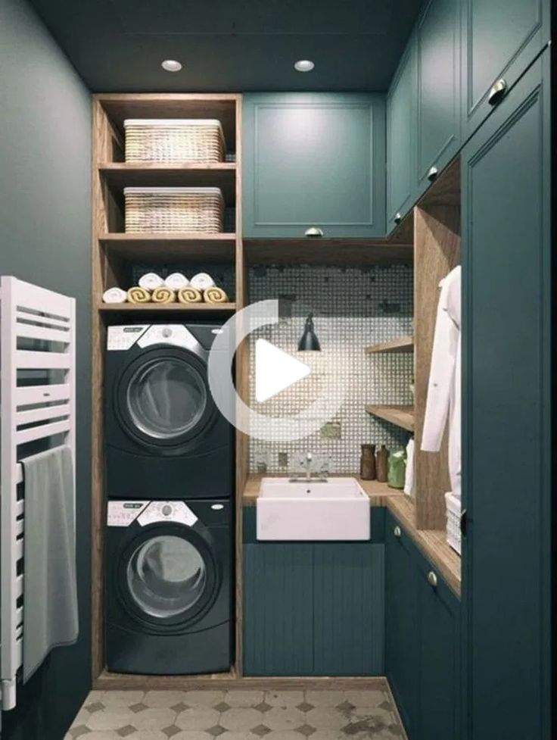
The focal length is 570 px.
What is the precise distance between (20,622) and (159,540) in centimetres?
100

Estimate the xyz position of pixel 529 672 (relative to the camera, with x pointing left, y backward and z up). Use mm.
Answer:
(-502, -1149, -605)

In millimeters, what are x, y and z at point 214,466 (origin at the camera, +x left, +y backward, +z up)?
(298, -2680, -448)

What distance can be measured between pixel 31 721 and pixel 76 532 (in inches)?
28.1

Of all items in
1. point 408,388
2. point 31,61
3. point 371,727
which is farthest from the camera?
point 408,388

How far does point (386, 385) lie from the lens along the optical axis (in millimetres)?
3271

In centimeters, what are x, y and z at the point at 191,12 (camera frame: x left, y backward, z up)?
(31, -207, 129)

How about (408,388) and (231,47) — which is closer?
(231,47)

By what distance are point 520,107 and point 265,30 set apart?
4.40 feet

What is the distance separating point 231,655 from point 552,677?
199 centimetres

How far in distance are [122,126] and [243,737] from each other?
289 cm

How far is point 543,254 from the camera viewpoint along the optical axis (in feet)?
3.59

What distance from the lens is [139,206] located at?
2.76 metres

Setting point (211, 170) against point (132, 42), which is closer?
point (132, 42)

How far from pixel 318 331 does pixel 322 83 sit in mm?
1265

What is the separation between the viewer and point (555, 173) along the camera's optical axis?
1.07 m

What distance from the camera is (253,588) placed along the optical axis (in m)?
2.67

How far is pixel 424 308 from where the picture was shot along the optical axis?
220cm

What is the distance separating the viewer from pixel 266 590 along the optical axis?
8.76 ft

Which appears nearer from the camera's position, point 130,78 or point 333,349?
point 130,78

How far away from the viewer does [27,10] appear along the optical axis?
6.51ft

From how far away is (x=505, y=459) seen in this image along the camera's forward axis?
4.22ft

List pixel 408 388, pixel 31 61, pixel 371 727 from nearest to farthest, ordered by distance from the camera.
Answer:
pixel 31 61 → pixel 371 727 → pixel 408 388
